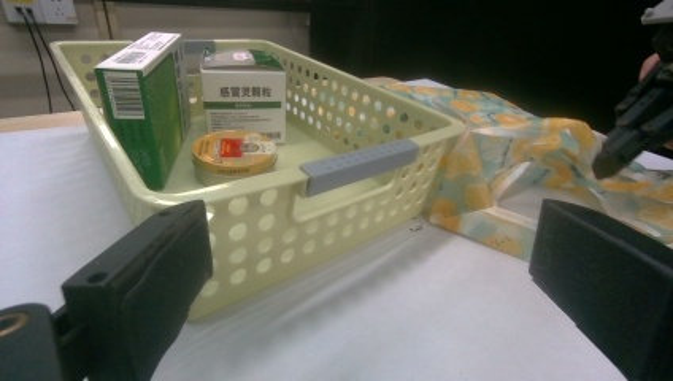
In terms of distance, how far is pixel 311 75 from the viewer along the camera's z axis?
0.355 m

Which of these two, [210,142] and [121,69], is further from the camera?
[210,142]

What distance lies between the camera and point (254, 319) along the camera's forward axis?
7.21 inches

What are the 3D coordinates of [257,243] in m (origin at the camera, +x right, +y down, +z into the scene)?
(-0.039, 0.027, 0.174)

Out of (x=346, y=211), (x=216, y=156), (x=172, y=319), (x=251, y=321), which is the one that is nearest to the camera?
(x=172, y=319)

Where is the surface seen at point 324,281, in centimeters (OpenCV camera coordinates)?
(-0.6, 5.7, 21.2)

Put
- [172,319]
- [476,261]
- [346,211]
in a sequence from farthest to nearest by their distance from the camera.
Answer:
[476,261], [346,211], [172,319]

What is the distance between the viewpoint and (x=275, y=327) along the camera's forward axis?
0.180 m

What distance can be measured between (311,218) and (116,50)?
0.280 meters

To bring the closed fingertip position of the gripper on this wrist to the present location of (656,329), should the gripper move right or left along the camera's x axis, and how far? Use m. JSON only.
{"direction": "right", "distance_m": 0.046}

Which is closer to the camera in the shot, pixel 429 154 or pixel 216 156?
pixel 429 154

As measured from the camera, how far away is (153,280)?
0.216 ft

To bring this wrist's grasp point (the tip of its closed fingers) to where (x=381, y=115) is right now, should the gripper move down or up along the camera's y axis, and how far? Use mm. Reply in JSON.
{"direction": "up", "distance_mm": 71}

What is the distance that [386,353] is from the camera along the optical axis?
0.575ft

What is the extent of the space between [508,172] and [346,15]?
1.461 m

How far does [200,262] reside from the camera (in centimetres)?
8.7

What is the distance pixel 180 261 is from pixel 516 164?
9.97 inches

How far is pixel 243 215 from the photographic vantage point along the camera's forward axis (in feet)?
0.511

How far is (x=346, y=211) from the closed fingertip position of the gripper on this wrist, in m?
0.097

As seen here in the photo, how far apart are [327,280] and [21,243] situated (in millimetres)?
189

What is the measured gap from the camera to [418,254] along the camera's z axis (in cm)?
24.3

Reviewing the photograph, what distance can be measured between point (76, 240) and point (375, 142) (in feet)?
0.760

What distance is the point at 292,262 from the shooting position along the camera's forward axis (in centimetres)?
20.3

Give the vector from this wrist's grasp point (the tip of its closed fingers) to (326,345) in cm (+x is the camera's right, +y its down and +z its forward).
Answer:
(-1.5, 7.3, 6.3)

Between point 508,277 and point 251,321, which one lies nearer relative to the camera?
point 251,321

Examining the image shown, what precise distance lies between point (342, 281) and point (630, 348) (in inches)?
6.31

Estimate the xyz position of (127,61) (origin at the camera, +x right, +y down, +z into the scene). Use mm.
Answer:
(-143, -89, 235)
